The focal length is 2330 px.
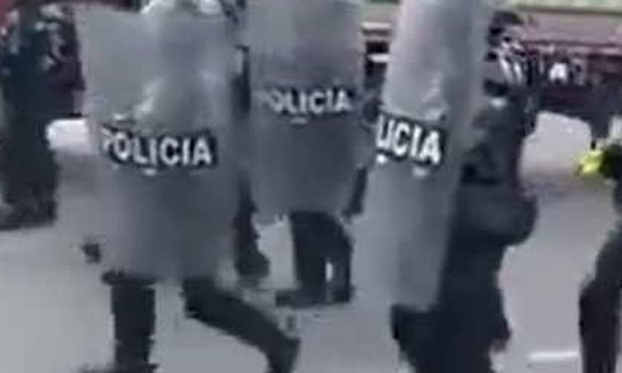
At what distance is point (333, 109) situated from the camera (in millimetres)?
9058

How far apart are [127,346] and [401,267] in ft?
5.54

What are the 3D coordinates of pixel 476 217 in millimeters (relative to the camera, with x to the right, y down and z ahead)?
(477, 88, 6728)

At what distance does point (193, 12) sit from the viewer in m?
7.61

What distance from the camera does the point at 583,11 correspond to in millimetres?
14371

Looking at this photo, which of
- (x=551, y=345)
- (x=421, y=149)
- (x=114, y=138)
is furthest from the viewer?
(x=551, y=345)

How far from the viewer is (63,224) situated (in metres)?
12.2

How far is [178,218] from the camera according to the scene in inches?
305

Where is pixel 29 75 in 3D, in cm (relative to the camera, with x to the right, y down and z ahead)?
(-142, -56, 1177)

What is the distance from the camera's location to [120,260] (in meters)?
7.88

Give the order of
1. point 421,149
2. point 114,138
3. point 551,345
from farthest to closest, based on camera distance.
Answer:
point 551,345, point 114,138, point 421,149

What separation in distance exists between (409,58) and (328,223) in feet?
10.4

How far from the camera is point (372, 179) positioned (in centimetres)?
688

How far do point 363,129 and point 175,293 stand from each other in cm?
99

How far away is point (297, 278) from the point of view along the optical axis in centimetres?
1010

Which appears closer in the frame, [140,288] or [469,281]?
[469,281]

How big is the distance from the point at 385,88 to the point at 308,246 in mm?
3227

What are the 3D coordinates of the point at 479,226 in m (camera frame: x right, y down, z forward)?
(0.49, 0.11, 6.73)

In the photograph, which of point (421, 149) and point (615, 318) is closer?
point (421, 149)

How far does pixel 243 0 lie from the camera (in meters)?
9.38

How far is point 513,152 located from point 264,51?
236 centimetres

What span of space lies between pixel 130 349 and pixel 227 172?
2.36 ft

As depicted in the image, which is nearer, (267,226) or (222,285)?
(222,285)
